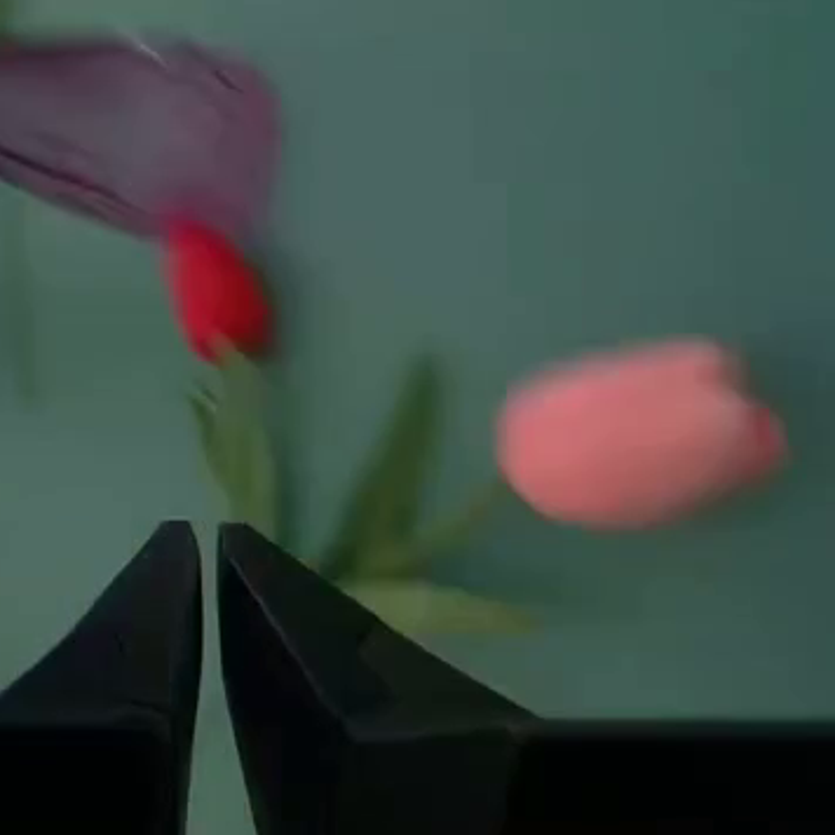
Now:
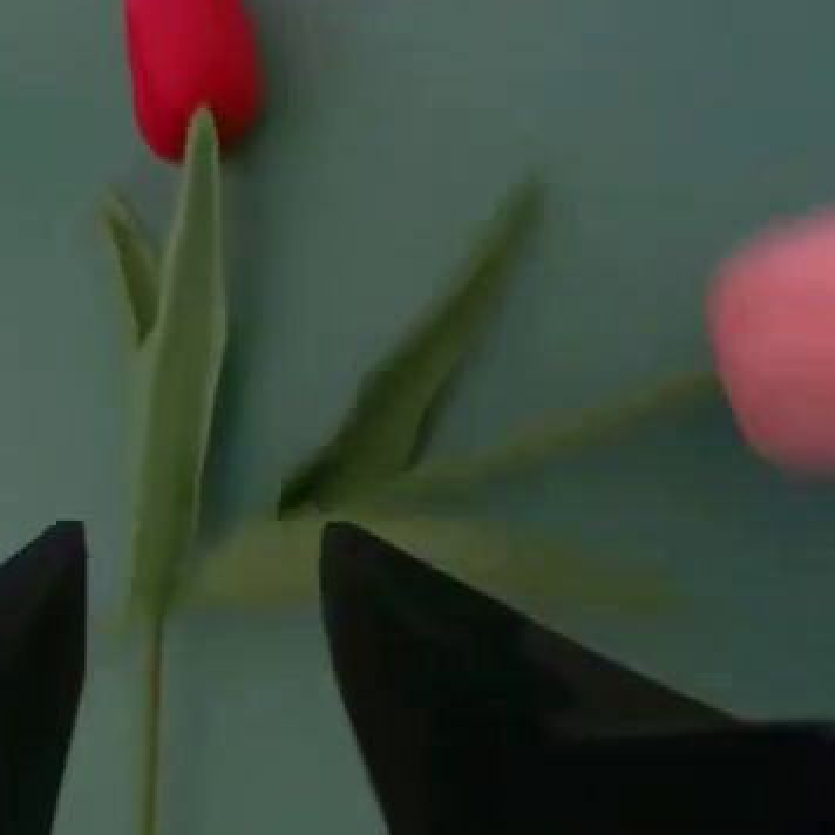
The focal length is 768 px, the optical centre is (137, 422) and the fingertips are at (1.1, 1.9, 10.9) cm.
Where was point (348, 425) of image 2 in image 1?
[344, 525]
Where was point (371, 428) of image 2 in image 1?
[366, 524]
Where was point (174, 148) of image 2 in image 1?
[211, 357]
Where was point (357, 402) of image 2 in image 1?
[347, 509]
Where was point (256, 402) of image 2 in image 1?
[300, 516]
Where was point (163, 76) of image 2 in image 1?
[192, 313]
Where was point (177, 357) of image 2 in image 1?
[238, 493]
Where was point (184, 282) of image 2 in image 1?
[238, 443]
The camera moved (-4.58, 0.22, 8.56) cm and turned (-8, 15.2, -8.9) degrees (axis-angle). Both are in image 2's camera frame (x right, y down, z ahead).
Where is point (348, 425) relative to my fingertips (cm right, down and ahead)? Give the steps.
Match in image 1: (344, 525)
Lens distortion: small
Without the rotation = (344, 525) rotated by (8, -15.2, 8.9) degrees = (126, 429)
Parallax in x = 126 - 348 = -222 px
Pixels from centre = 126 - 137 = -11 px
Depth = (focal length * move right - pixels from centre * move ahead) / parallax = (768 * (-4.58) - (-11) * 8.56) / (-222) = (-3517.44 - (-94.16)) / (-222) = -3423.28 / (-222) = 15.4 cm
Right of the camera = (x - centre x) * depth / focal length = (348 - 137) * 15.4 / 768 = 4.2 cm
Down from the camera = (y - centre y) * depth / focal length = (425 - 422) * 15.4 / 768 = 0.1 cm
From the fingertips = (right, down, depth) - fingertips = (4.2, 0.1, 15.4) - (1.1, 1.9, 10.9) = (3.1, -1.8, 4.5) cm
Is that point where the fingertips would close? no
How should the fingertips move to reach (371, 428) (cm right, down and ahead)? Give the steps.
Match in image 1: (366, 524)
Lens distortion: small
Without the rotation = (366, 524) rotated by (8, -15.2, 8.9) degrees = (146, 431)
Parallax in x = 146 - 371 = -225 px
Pixels from centre = 146 - 137 = 9 px
Depth = (focal length * move right - pixels from centre * move ahead) / parallax = (768 * (-4.58) - 9 * 8.56) / (-225) = (-3517.44 - 77.04) / (-225) = -3594.48 / (-225) = 16.0 cm
Right of the camera = (x - centre x) * depth / focal length = (371 - 137) * 16.0 / 768 = 4.9 cm
Down from the camera = (y - centre y) * depth / focal length = (428 - 422) * 16.0 / 768 = 0.1 cm
From the fingertips = (right, down, depth) - fingertips = (4.9, 0.1, 16.0) - (1.1, 1.9, 10.9) = (3.8, -1.8, 5.1) cm
Is that point where the fingertips would close? no
